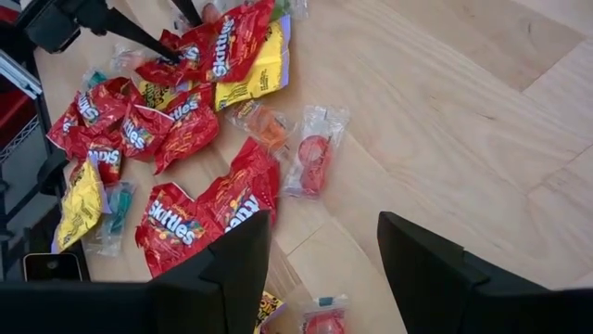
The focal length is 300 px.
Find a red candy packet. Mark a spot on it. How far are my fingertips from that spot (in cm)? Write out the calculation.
Where the fingertips would meet: at (325, 220), depth ≈ 10.9 cm
Red candy packet: at (178, 230), depth ≈ 25.0 cm
Forward = object depth − fingertip depth = 25.0 − 10.9 = 14.1 cm
Right of the fingertips ≈ -10.9 cm
Down from the fingertips ≈ 3.3 cm
Straight-line distance = √(forward² + right² + down²) = √(14.1² + (-10.9)² + 3.3²) = 18.1 cm
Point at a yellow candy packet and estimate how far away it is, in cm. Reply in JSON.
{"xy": [85, 205], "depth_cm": 28.6}
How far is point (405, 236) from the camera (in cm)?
8.4
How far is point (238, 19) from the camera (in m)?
0.280
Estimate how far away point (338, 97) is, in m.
0.237
